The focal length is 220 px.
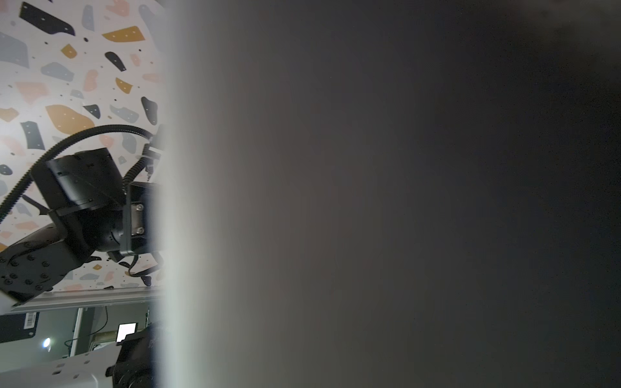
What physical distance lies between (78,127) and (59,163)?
9.70 inches

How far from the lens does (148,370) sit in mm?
324

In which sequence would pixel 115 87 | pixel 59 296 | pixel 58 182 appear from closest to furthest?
pixel 58 182
pixel 115 87
pixel 59 296

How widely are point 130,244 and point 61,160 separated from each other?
14.0 centimetres

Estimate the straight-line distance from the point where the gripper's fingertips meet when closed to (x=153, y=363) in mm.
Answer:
383

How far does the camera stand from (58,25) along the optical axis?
0.337 metres

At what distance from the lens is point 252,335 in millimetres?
78

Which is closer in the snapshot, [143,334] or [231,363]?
[231,363]

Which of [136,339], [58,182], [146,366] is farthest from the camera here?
[136,339]

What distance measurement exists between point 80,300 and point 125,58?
2.064ft

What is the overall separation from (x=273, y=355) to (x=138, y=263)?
73.7 centimetres

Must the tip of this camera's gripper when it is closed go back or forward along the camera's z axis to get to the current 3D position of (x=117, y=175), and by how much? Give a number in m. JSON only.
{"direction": "forward", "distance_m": 0.187}

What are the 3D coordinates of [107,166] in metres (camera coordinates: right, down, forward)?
(-0.248, -0.030, 0.272)

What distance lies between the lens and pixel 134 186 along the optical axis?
0.212 m

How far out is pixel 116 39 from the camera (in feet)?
1.194

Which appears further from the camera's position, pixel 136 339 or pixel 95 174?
pixel 136 339

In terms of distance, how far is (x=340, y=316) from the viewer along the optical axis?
0.065 metres

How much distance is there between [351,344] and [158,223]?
222mm

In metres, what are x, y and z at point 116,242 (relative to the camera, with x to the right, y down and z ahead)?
(-0.240, 0.060, 0.274)

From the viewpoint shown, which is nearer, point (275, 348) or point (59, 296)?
point (275, 348)

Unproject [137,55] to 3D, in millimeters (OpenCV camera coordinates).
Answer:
(-297, -225, 382)

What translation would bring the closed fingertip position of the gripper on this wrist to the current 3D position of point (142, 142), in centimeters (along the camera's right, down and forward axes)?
(-34.4, -14.9, 36.5)

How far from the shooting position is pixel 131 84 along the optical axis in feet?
1.317

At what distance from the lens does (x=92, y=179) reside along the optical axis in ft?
0.848

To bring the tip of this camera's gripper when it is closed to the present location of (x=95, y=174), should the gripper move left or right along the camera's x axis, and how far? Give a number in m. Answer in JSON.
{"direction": "left", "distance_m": 0.252}

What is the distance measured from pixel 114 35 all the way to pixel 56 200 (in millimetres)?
276

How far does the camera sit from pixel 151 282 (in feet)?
2.209
